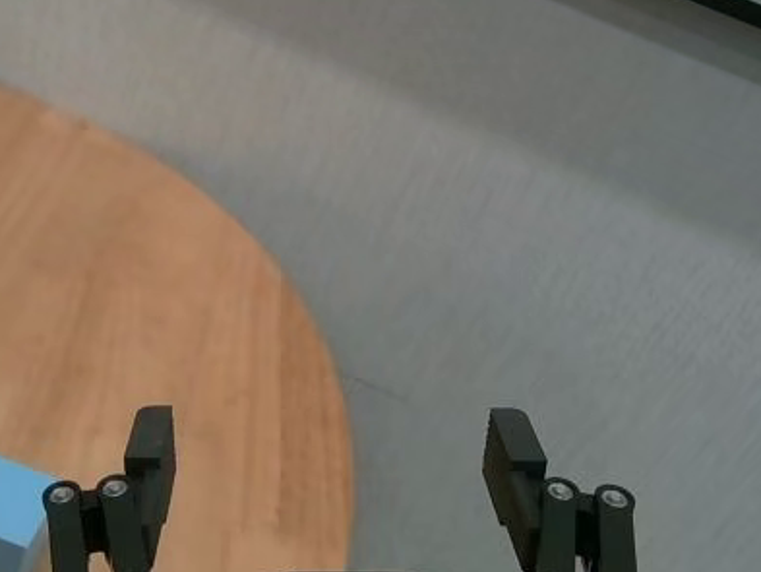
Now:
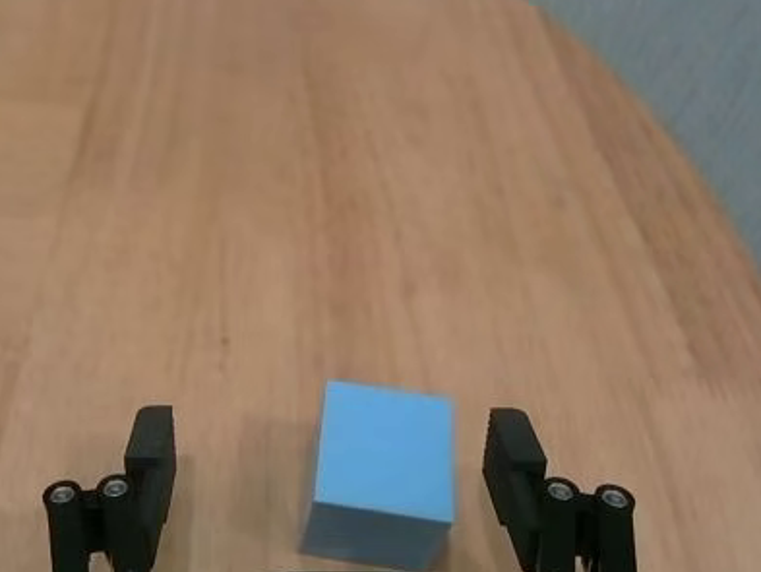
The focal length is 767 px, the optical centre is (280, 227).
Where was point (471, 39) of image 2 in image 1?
[222, 284]
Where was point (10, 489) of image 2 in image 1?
out of view
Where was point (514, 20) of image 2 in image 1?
[260, 278]
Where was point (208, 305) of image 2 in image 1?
out of view
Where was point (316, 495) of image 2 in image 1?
out of view
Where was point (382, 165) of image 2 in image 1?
[113, 350]
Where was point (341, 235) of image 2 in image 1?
[61, 387]
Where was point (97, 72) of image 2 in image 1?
out of view
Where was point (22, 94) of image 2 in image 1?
out of view
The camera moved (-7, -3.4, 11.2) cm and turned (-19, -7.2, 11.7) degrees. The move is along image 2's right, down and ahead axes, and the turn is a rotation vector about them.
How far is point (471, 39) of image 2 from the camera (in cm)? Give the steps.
In image 1: (222, 284)
Lens distortion: small
With the camera's turn undone = (222, 284) rotated by (19, 7.2, -11.7) degrees = (305, 28)
Parallax in x = 305 - 471 = -166 px
Pixels from centre = 305 - 280 = 25 px
Depth = (focal length * move right - pixels from centre * move ahead) / parallax = (767 * (-7) - 25 * 11.2) / (-166) = (-5369 - 280) / (-166) = -5649 / (-166) = 34.0 cm
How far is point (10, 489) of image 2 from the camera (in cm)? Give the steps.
In image 1: out of view, so can't triangulate
Depth ~ 18.5 cm
